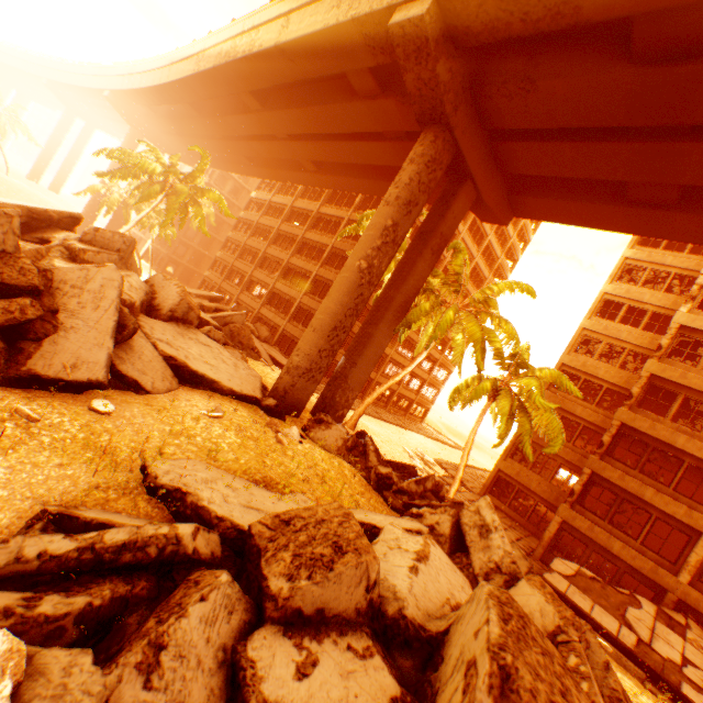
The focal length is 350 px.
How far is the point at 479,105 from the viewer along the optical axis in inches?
562

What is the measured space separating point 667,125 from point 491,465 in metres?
68.1

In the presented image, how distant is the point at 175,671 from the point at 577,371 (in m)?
28.3

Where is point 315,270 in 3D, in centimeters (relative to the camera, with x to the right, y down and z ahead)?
(-338, -765, 3331)

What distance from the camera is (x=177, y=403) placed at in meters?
9.67

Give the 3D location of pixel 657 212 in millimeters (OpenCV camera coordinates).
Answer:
(12470, -5664, 14328)

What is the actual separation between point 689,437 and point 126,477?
22.9 meters

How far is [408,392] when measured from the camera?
142ft

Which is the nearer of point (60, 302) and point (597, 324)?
point (60, 302)

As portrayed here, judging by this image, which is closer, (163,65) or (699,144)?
(699,144)

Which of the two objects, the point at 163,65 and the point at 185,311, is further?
the point at 163,65

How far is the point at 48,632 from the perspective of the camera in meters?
3.16

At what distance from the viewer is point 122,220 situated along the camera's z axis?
152 ft

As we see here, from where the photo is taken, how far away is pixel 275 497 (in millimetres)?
7016

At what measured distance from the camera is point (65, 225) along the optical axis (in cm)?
1434

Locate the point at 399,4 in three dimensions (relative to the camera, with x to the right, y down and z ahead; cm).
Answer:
(166, -1204, 1221)

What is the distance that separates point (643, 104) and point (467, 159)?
6073 millimetres

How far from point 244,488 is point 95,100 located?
6883 centimetres

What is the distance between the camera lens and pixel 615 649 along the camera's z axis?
41.5 feet

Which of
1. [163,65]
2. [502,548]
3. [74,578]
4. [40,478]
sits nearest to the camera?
[74,578]

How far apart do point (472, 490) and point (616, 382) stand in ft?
40.1

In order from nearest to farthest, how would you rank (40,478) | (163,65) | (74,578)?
(74,578) < (40,478) < (163,65)

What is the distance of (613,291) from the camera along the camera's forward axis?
83.1 feet
